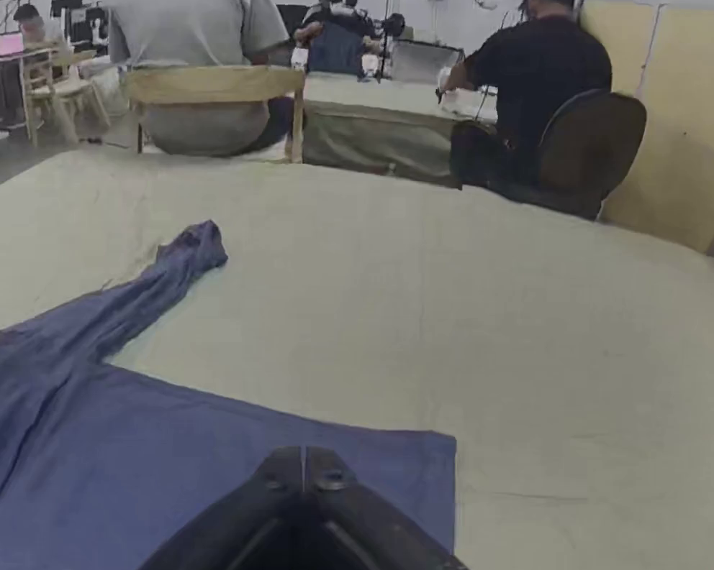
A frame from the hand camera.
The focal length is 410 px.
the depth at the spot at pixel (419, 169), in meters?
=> 1.828 meters
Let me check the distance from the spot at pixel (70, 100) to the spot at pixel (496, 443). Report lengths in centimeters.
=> 340.3 centimeters
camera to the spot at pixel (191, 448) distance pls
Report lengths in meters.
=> 0.330 meters
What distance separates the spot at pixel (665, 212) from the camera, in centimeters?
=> 157.8 centimeters
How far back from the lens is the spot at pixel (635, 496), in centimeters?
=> 33.0 centimeters
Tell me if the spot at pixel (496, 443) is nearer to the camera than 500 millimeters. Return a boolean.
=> true
